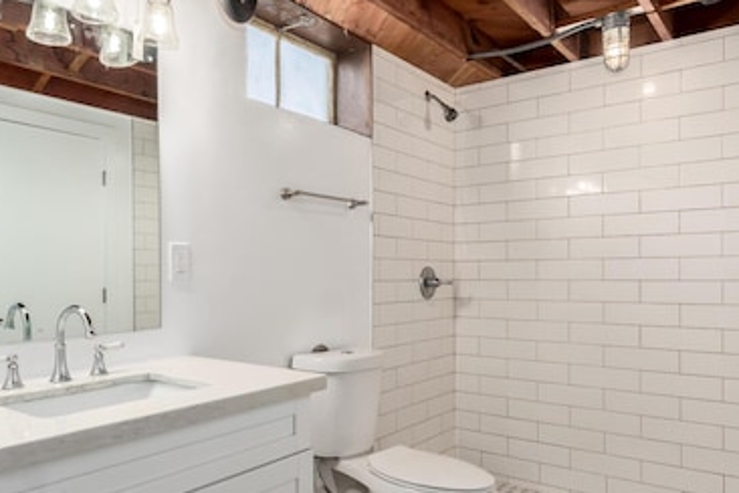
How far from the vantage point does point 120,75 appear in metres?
1.70

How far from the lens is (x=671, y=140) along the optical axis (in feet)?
9.51

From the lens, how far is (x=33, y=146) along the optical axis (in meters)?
1.52

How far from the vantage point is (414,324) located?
3.05 m

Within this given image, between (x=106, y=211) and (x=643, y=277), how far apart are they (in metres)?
2.42

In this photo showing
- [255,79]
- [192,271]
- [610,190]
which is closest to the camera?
[192,271]

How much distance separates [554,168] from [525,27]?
716mm

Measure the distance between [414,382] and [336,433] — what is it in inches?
34.6

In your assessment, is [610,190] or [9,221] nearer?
[9,221]

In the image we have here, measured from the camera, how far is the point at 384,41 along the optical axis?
9.08 feet

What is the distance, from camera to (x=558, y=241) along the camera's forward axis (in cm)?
315

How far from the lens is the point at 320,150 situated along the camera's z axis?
2.50 meters

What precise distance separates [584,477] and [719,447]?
611 millimetres

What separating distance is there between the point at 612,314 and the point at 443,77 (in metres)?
1.50

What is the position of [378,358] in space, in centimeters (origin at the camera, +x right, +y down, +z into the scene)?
(3, 44, 234)

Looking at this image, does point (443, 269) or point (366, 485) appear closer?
point (366, 485)

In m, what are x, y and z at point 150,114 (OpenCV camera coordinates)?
(-0.68, -0.41, 1.79)

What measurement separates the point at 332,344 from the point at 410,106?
4.28 feet

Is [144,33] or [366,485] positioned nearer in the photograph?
[144,33]

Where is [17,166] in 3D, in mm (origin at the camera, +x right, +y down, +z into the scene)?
(-922, -209, 1473)

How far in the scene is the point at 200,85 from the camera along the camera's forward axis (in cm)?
197

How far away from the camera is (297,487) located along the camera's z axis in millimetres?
1579

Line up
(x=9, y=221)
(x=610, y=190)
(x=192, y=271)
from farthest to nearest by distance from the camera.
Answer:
(x=610, y=190), (x=192, y=271), (x=9, y=221)
